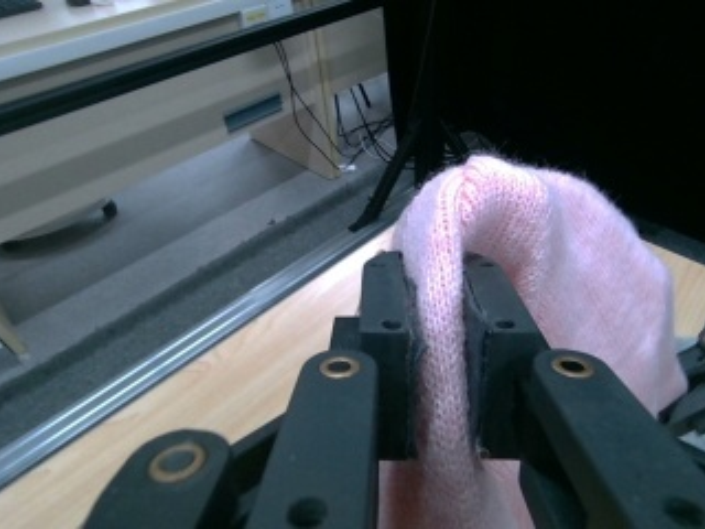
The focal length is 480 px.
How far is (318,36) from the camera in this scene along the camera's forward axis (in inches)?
61.47

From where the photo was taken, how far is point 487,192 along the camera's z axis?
101 millimetres

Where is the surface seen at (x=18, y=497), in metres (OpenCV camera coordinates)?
(-0.298, 0.208, 0.443)

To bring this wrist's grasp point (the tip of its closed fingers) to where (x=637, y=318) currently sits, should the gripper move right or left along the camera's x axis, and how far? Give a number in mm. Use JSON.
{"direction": "right", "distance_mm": 84}

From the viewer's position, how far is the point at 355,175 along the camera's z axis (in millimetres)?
1895

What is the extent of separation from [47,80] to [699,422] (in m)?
1.31

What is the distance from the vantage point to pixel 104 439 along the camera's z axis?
0.47 meters

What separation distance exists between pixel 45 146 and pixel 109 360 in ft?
1.85

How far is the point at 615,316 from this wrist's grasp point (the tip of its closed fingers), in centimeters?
8.7

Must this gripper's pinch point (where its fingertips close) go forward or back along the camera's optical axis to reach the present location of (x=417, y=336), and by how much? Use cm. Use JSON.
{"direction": "back", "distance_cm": 2.3}

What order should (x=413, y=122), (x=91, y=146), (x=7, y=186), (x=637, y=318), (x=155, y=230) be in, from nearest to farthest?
(x=637, y=318)
(x=7, y=186)
(x=91, y=146)
(x=413, y=122)
(x=155, y=230)

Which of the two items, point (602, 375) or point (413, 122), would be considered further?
point (413, 122)

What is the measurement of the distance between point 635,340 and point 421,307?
4.45 inches

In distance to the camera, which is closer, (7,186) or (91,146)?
(7,186)

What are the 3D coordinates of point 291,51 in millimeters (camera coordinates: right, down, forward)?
(-190, -674, 1526)

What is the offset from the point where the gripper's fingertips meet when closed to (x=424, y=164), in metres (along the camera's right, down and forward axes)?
(0.239, -0.362, 1.567)

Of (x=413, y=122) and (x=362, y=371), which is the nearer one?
(x=362, y=371)

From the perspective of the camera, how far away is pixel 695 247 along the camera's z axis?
131.9 cm

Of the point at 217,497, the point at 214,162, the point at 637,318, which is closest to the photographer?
the point at 217,497

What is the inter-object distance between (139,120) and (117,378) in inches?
26.90

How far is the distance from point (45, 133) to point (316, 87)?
827 mm

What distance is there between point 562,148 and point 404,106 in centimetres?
53.9

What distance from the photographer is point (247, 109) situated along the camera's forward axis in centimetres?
151.6

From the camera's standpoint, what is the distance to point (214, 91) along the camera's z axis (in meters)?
1.42

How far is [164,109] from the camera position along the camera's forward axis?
1.34 meters

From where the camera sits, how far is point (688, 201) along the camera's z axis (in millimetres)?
1286

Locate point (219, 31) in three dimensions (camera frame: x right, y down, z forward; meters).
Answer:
(-0.357, -0.627, 1.305)
